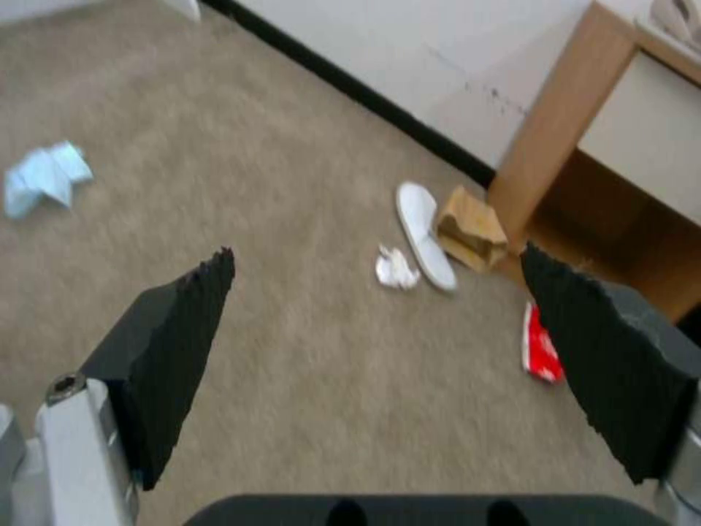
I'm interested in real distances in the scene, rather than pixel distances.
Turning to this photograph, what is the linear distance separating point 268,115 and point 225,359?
0.551 meters

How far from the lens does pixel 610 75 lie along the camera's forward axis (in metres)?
0.681

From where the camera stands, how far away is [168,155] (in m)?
0.691

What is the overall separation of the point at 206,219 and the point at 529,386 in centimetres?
66.8

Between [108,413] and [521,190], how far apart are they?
95.2 cm

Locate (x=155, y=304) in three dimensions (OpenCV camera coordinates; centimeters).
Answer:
(-4.8, 0.8, 8.6)

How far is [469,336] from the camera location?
2.374 ft

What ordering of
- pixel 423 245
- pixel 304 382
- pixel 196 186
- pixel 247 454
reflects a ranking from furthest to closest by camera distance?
pixel 423 245 → pixel 196 186 → pixel 304 382 → pixel 247 454

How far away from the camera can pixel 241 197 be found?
2.302 feet

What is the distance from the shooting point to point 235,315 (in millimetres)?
556

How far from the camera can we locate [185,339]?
3.53 inches

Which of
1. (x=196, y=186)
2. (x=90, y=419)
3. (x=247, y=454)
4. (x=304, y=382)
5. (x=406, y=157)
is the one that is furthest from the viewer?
(x=406, y=157)

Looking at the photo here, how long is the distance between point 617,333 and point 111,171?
0.733 m

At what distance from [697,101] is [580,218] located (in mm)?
430

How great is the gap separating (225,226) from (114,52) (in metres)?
0.468

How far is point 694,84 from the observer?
2.062ft

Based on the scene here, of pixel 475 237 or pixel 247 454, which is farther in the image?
pixel 475 237

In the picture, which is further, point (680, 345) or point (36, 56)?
point (36, 56)

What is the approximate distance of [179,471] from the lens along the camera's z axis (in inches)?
16.33

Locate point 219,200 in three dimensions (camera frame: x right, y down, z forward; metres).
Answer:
(-0.251, -0.089, 0.677)

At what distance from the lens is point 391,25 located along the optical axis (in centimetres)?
101.7

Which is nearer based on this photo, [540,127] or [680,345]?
[680,345]

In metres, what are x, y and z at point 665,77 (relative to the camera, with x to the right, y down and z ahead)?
(0.566, -0.250, 0.635)
